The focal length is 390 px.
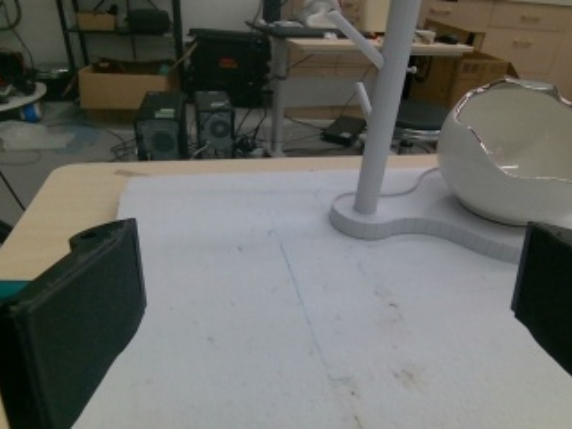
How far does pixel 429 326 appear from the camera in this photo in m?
0.246

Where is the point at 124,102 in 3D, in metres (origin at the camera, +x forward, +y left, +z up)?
(2.250, 0.937, 0.648)

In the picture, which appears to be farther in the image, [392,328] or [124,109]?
[124,109]

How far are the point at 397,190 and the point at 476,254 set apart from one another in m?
0.101

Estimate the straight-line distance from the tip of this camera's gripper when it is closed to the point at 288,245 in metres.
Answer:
0.198

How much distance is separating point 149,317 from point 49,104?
2.888 meters

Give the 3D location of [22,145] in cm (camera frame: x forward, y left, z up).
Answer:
(198.2, 134.7, 35.2)

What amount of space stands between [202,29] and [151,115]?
1.423 meters

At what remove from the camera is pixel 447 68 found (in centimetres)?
215.0

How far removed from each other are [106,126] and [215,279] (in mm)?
2361

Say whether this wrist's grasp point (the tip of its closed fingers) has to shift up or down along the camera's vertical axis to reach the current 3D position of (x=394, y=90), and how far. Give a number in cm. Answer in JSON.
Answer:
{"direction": "up", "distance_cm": 9.9}

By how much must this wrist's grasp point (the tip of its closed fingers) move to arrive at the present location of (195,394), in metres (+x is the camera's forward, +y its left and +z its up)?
(0.084, 0.057, -0.084)

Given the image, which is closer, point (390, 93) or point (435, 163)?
point (390, 93)

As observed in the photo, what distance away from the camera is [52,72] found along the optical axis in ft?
8.468

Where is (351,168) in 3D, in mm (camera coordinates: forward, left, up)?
(482, -81, 57)

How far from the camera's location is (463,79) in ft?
6.770

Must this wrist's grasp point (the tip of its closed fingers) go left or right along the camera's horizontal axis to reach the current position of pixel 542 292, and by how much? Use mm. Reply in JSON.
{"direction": "right", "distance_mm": 47}

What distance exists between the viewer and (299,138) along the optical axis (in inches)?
92.17

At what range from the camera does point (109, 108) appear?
7.418ft

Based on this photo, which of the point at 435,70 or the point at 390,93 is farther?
the point at 435,70

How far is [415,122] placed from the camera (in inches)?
49.47

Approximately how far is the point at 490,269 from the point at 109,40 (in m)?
3.044

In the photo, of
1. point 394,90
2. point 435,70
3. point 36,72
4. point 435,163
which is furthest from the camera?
point 36,72

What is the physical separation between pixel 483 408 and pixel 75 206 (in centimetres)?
37.2

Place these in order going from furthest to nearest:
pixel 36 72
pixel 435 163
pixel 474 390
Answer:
1. pixel 36 72
2. pixel 435 163
3. pixel 474 390

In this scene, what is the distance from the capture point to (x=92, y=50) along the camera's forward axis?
272.7 cm

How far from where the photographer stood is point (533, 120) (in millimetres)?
357
